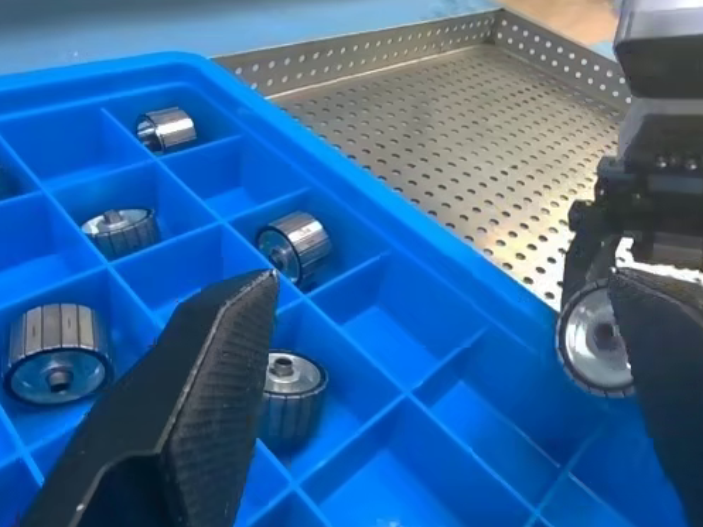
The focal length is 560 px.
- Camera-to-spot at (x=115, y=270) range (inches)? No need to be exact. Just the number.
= 8
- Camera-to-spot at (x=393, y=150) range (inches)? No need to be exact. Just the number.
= 15
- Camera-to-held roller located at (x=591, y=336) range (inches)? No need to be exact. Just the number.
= 7
